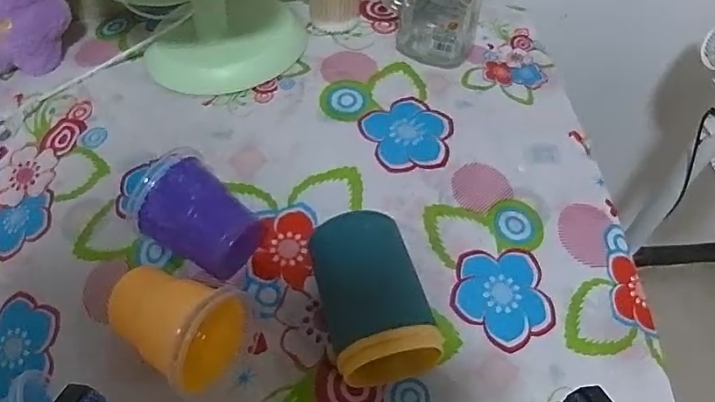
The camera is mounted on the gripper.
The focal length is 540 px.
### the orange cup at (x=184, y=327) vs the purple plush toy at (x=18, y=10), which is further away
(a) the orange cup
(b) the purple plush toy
b

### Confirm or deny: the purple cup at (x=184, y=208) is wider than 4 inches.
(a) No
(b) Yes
a

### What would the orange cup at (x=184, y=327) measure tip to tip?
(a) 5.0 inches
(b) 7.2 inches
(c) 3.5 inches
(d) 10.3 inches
c

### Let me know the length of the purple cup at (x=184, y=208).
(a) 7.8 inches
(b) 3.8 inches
b

